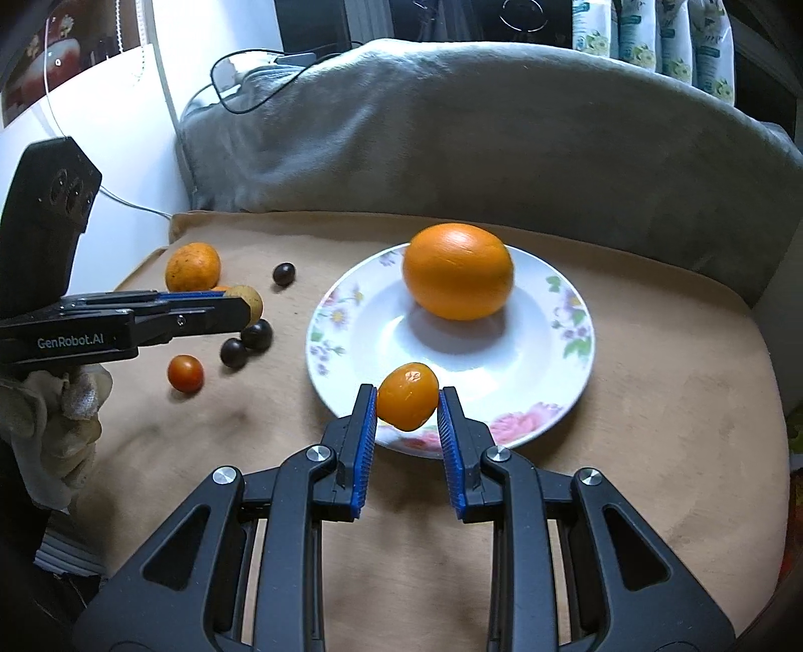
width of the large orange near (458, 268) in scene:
7.2 cm
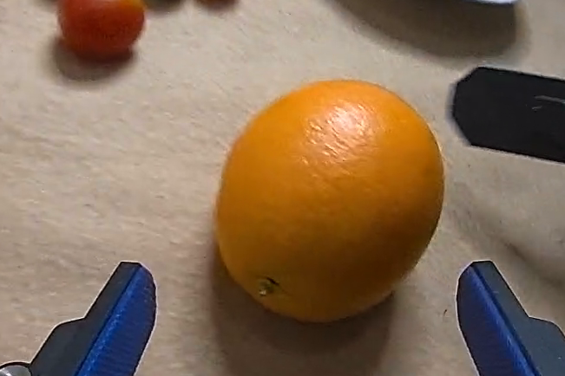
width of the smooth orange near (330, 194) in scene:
6.4 cm
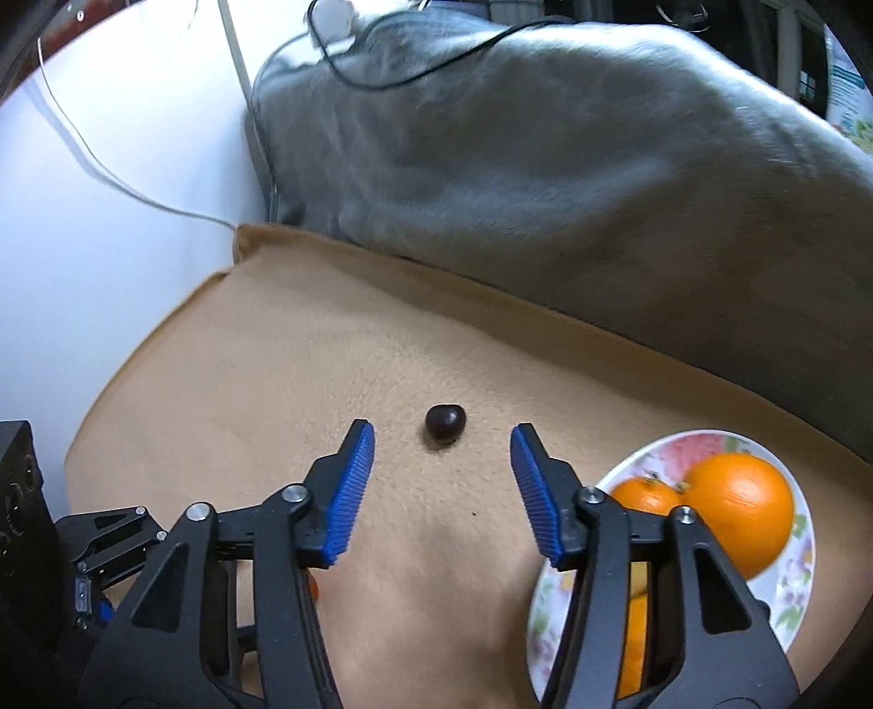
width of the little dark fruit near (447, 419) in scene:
2.2 cm
